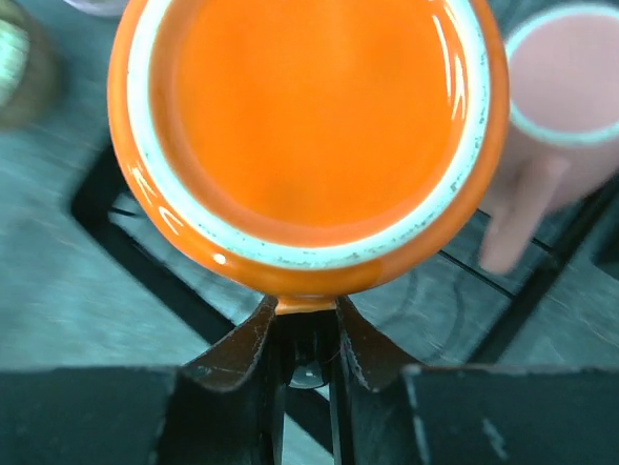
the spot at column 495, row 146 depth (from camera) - 8.7 centimetres
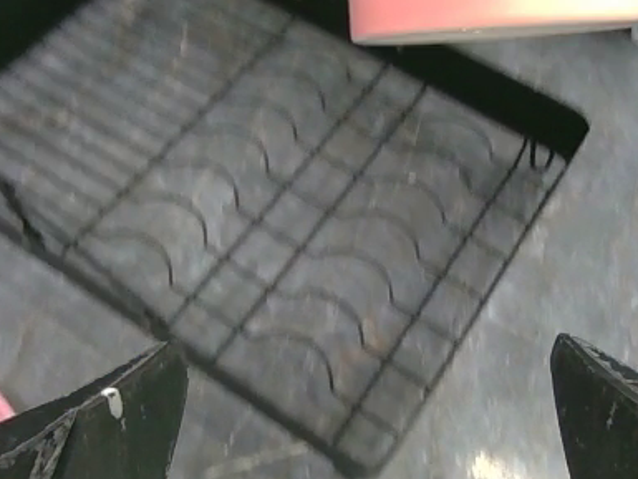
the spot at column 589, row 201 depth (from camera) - 48.2 centimetres
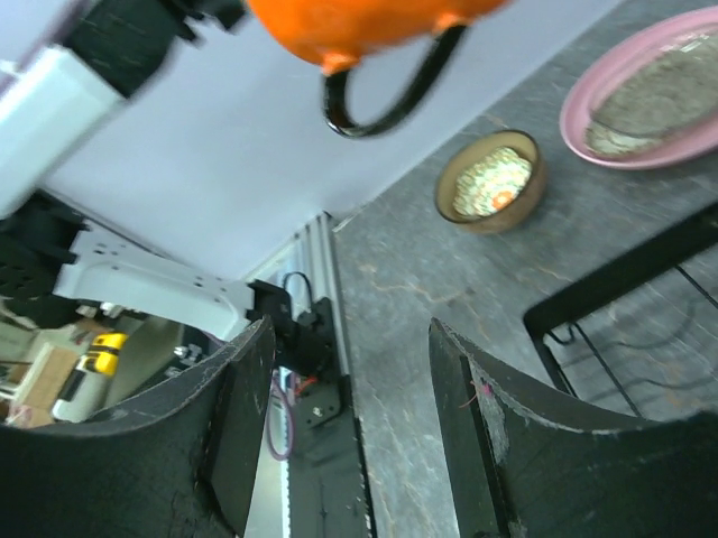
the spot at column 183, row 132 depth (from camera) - 70.1 centimetres
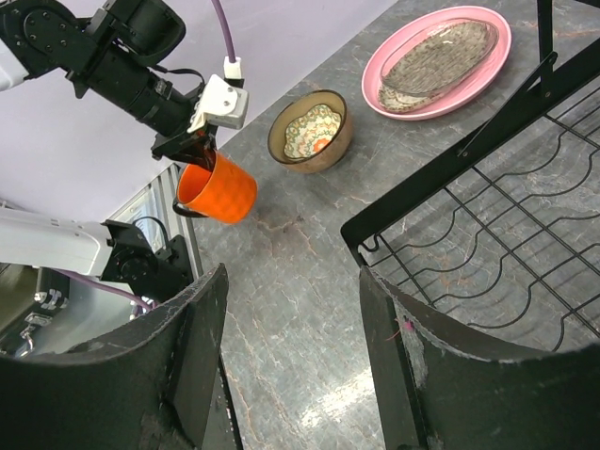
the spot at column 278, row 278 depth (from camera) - 51.1 centimetres
